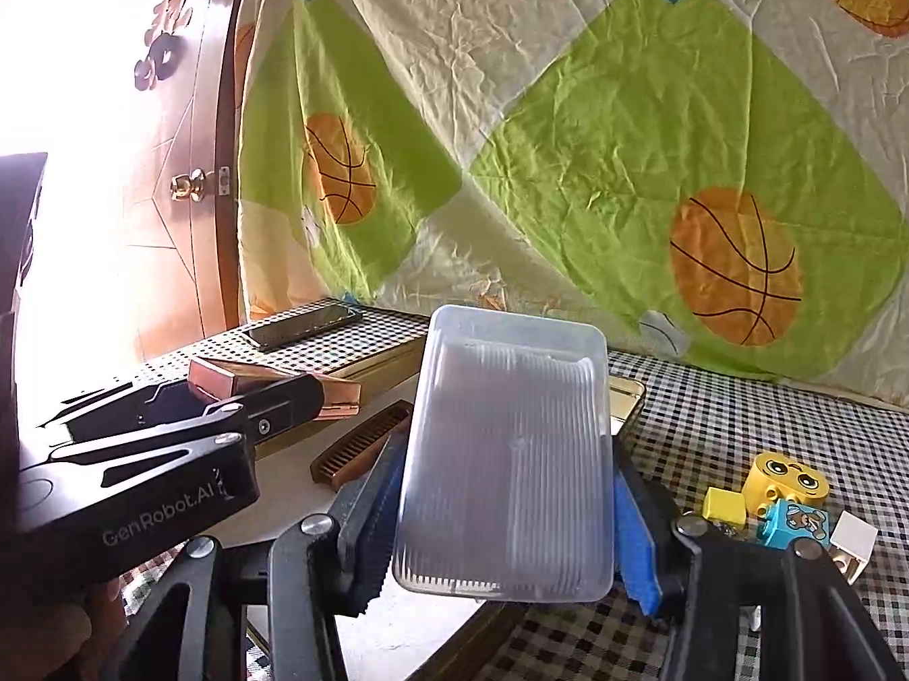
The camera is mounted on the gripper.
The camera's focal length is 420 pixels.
> Verify: width of the translucent plastic box > 10 centimetres? Reply YES or NO.
NO
> Which is at a greater distance from the camera, the translucent plastic box or the yellow face block @ 775,477?
yellow face block
